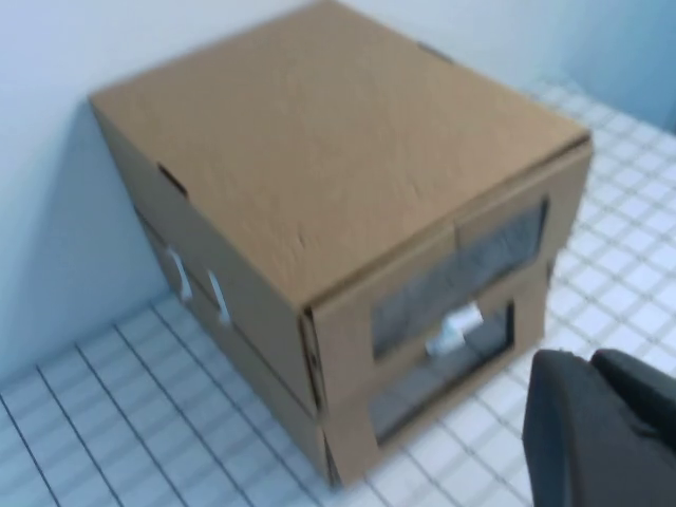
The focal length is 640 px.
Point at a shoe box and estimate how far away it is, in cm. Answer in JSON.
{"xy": [338, 170], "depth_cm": 49.1}
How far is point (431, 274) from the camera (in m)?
0.476
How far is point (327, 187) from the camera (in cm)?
47.9
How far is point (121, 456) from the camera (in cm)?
66.6
